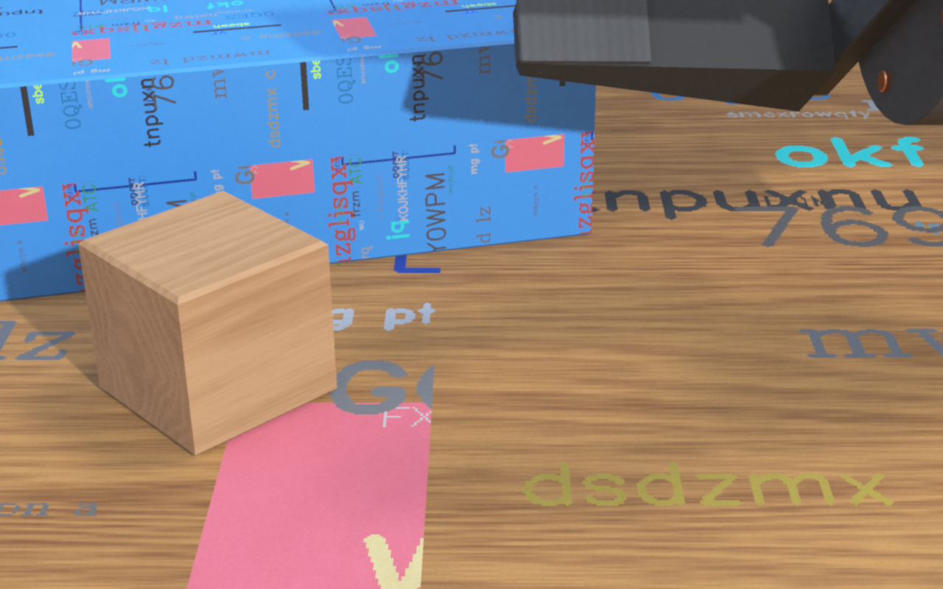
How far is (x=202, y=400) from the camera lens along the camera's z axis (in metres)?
0.326

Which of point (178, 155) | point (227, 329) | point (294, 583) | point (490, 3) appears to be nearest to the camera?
point (294, 583)

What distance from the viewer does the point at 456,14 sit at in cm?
41.4

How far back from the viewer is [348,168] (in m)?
0.400

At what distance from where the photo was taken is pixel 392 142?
1.311ft

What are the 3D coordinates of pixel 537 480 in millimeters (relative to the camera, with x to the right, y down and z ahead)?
(14, 40, 322)

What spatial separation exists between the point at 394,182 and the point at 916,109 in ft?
0.470

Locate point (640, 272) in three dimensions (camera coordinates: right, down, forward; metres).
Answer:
(0.046, -0.006, 0.407)

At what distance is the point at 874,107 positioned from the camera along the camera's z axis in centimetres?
51.3

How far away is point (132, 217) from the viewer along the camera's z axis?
392 mm

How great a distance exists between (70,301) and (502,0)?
146 millimetres

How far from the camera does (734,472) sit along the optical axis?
0.324 m

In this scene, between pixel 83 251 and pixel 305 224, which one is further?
pixel 305 224

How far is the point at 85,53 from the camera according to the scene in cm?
38.9

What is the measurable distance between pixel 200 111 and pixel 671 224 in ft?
0.456

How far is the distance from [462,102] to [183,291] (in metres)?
0.114

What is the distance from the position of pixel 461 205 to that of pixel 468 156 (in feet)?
0.047

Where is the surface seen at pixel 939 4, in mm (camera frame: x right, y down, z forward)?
(97, -60, 310)

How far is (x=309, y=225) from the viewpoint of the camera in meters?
0.405

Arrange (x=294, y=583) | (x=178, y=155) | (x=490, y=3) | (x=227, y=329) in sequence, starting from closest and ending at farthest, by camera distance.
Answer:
(x=294, y=583) < (x=227, y=329) < (x=178, y=155) < (x=490, y=3)

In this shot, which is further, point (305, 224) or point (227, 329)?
point (305, 224)

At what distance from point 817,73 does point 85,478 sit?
0.191 meters
